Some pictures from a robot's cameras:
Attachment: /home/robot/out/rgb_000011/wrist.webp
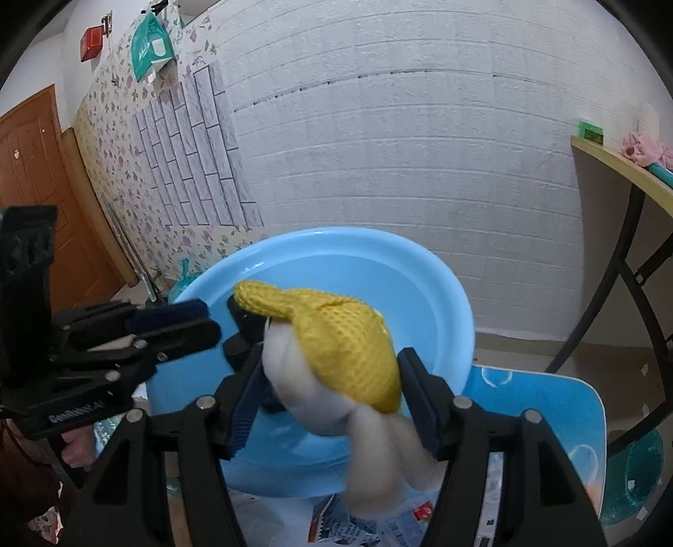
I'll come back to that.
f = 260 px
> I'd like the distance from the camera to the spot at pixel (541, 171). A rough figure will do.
The camera is separated from the spot at pixel (541, 171) by 40 cm.
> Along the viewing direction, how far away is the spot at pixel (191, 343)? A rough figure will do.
Looking through the camera, the spot at pixel (191, 343) is about 13 cm away.
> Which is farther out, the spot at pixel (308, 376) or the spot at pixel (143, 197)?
As for the spot at pixel (308, 376) and the spot at pixel (143, 197), the farther away is the spot at pixel (143, 197).
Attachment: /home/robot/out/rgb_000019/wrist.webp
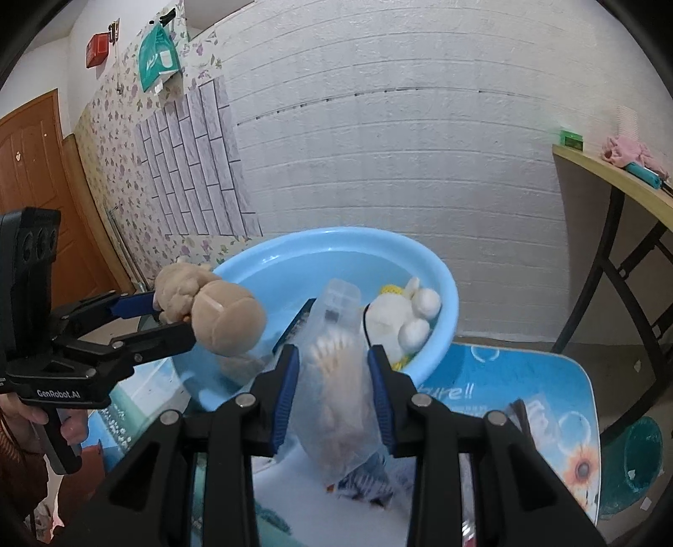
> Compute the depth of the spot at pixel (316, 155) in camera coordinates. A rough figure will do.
From the lens, the spot at pixel (316, 155) is about 64 cm away.
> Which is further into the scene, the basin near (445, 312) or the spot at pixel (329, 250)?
Of the basin near (445, 312) and the spot at pixel (329, 250), the one farther from the camera is the spot at pixel (329, 250).
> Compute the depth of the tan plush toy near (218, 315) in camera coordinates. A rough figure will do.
Seen from the camera, the tan plush toy near (218, 315) lies at a depth of 13 cm.
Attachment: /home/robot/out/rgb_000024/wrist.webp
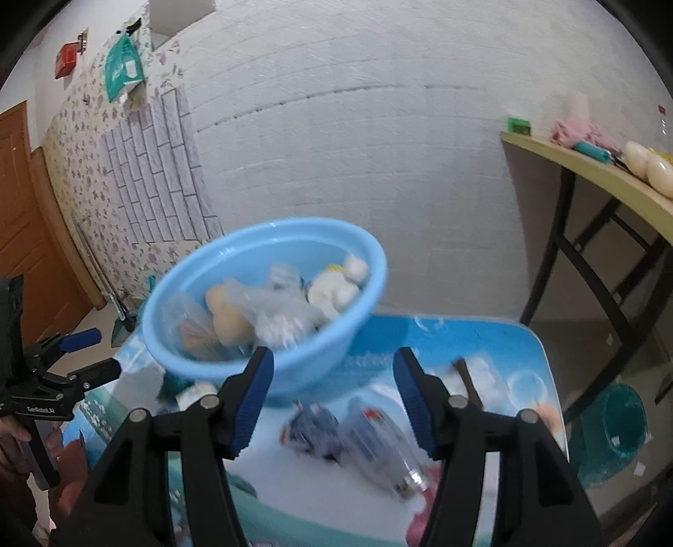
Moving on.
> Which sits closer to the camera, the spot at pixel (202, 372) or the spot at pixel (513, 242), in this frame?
For the spot at pixel (202, 372) versus the spot at pixel (513, 242), closer to the camera is the spot at pixel (202, 372).
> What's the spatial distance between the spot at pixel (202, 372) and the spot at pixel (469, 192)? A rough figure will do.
The segment joining the spot at pixel (202, 372) and the spot at pixel (469, 192) has a length of 70 cm.
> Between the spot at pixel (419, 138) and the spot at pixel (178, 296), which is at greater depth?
Between the spot at pixel (419, 138) and the spot at pixel (178, 296), the more distant from the lens is the spot at pixel (419, 138).
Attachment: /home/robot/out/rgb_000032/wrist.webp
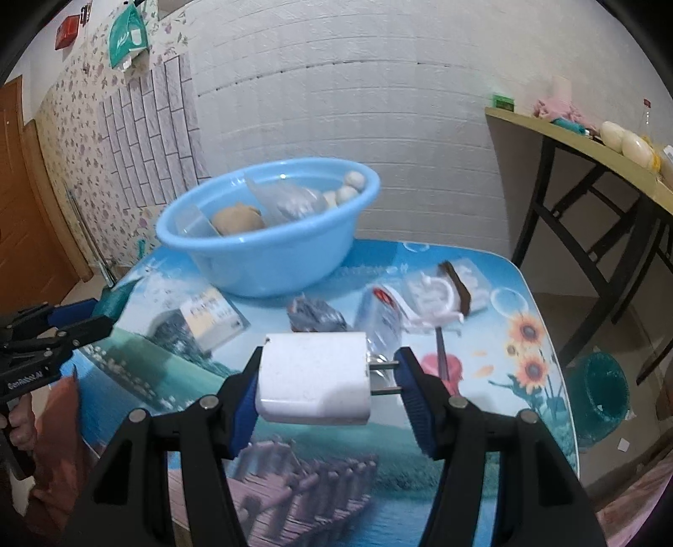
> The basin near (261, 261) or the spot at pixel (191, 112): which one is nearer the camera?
Out of the basin near (261, 261) and the spot at pixel (191, 112), closest to the camera is the basin near (261, 261).
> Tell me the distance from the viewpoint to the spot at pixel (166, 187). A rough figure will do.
Seen from the camera, the spot at pixel (166, 187) lies at a depth of 85 cm.
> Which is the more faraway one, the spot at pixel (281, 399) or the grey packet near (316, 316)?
From the camera's viewpoint, the farther of the spot at pixel (281, 399) and the grey packet near (316, 316) is the grey packet near (316, 316).
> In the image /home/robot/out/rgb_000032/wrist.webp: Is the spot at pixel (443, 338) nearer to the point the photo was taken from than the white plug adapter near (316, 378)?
no
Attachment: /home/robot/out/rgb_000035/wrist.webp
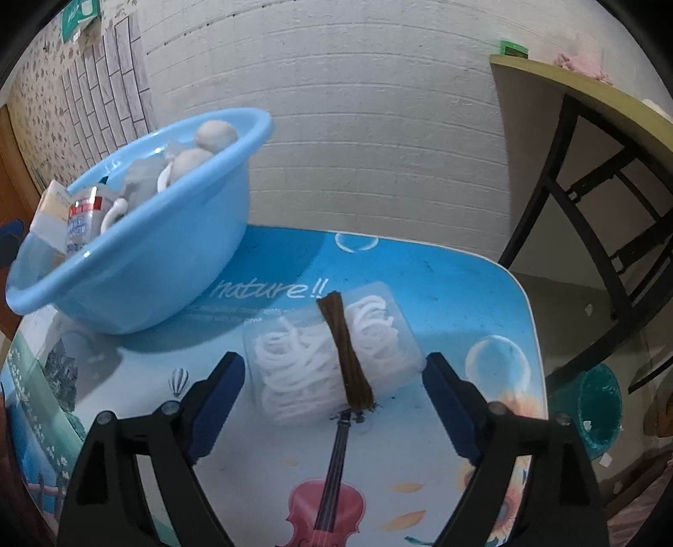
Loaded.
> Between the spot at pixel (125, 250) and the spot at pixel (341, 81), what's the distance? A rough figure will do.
From the spot at pixel (125, 250) to the spot at pixel (341, 81) it is 58 cm.
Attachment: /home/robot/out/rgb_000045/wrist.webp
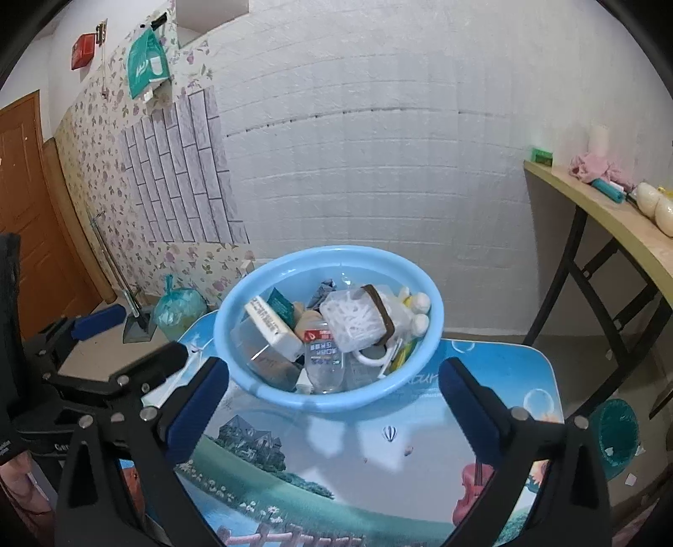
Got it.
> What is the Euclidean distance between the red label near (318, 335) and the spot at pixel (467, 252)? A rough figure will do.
Between the red label near (318, 335) and the spot at pixel (467, 252), the distance is 65 cm.
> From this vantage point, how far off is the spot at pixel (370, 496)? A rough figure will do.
The camera sees the spot at pixel (370, 496) at a depth of 18 cm.
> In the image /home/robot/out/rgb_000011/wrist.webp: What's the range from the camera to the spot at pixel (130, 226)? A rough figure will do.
Seen from the camera, the spot at pixel (130, 226) lies at a depth of 127 cm.
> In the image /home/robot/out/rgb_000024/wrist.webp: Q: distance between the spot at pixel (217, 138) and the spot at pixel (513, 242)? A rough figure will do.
Measured in 3D, the distance from the spot at pixel (217, 138) to the spot at pixel (513, 242) is 96 cm.
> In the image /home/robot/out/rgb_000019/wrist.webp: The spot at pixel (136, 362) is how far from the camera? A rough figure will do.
Relative to the camera, the spot at pixel (136, 362) sits at a depth of 10 cm.
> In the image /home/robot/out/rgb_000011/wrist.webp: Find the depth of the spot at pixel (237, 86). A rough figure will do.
The spot at pixel (237, 86) sits 53 cm from the camera.
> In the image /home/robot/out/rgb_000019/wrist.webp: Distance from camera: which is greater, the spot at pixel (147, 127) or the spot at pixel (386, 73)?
Of the two, the spot at pixel (147, 127) and the spot at pixel (386, 73), the farther is the spot at pixel (147, 127).
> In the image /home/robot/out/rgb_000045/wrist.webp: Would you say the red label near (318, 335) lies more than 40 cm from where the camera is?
no
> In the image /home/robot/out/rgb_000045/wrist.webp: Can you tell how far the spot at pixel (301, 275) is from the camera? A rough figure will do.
The spot at pixel (301, 275) has a depth from the camera of 38 cm.
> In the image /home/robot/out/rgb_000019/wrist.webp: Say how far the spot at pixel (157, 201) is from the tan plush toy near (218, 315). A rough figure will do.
The spot at pixel (157, 201) and the tan plush toy near (218, 315) are 123 cm apart.
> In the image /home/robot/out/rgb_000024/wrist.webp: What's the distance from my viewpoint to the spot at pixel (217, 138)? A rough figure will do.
Seen from the camera, the spot at pixel (217, 138) lies at a depth of 64 cm.
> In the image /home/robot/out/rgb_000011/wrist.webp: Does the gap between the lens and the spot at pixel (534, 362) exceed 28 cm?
yes
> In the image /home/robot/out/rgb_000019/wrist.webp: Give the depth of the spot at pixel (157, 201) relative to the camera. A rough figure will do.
The z-distance from the camera to the spot at pixel (157, 201) is 98 cm.
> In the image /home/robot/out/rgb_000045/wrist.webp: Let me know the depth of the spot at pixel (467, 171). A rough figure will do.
Seen from the camera, the spot at pixel (467, 171) lies at a depth of 58 cm.
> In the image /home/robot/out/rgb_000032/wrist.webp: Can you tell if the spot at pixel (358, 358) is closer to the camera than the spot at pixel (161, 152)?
yes
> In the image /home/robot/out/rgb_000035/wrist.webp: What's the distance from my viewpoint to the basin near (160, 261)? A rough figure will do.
The basin near (160, 261) sits 11 cm from the camera.
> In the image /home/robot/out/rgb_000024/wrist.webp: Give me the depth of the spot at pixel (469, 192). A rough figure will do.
The spot at pixel (469, 192) is at a depth of 59 cm.
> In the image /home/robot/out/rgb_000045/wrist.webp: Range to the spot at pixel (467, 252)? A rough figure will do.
The spot at pixel (467, 252) appears at a camera distance of 71 cm.
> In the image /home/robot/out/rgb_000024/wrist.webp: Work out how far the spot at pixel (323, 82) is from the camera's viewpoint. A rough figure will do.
In camera coordinates, the spot at pixel (323, 82) has a depth of 50 cm.
